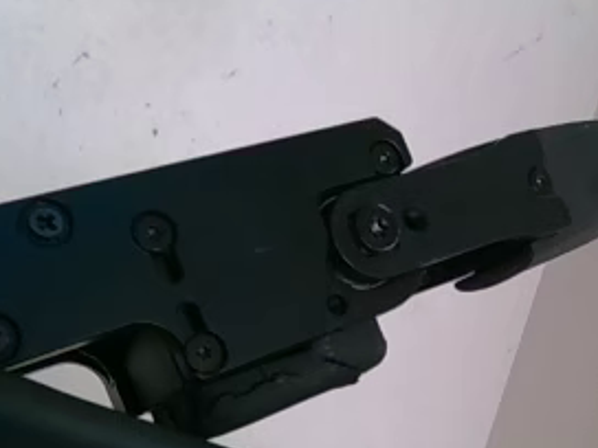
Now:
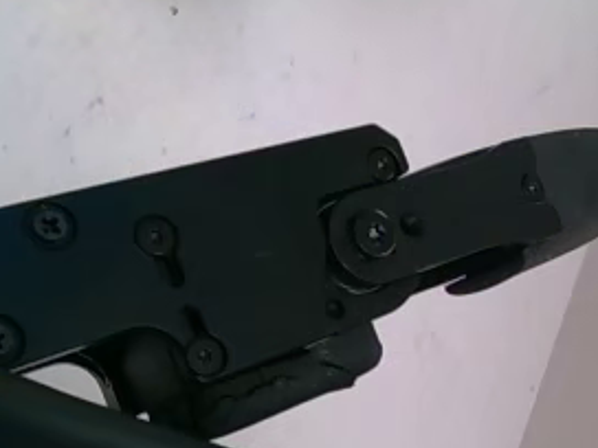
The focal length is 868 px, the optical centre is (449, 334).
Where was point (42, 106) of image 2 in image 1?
[30, 59]
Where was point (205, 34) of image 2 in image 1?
out of view
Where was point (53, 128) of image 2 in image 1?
[41, 81]
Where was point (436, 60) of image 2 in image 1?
[410, 23]
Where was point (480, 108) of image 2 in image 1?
[454, 72]
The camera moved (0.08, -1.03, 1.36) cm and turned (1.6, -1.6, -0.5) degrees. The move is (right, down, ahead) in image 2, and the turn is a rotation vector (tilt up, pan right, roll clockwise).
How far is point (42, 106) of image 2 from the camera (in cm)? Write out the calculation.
Match in image 1: (30, 59)
Lens distortion: small
With the camera's turn undone = (30, 59) rotated by (-1.6, 1.6, 0.5) degrees = (65, 85)
Shift in x = 65 - 42 = 23 px
Pixels from centre = 65 - 449 = -384 px
Depth = (focal length × move right - pixels from centre × move ahead) / shift = (868 × 0.08 - (-384) × 1.36) / 23 = (69.44 - (-522.24)) / 23 = 591.68 / 23 = 25.7 cm
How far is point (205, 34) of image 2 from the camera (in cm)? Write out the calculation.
Match in image 1: out of view, so can't triangulate
Depth by eye ≈ 32.1 cm
